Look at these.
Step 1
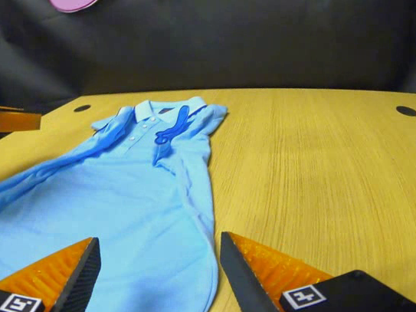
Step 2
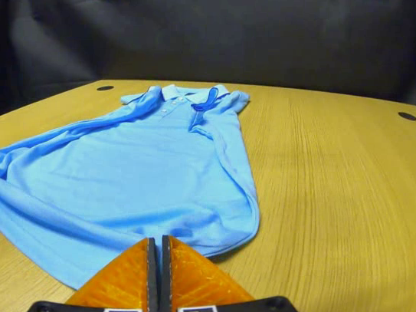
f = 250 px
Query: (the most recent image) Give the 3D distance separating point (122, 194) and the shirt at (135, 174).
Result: ~4.1 centimetres.
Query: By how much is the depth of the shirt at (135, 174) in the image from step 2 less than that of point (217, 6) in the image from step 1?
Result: 24.0 centimetres.
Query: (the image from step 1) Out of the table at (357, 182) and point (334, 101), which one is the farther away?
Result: Point (334, 101).
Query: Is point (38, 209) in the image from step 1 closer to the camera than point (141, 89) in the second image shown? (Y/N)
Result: Y.
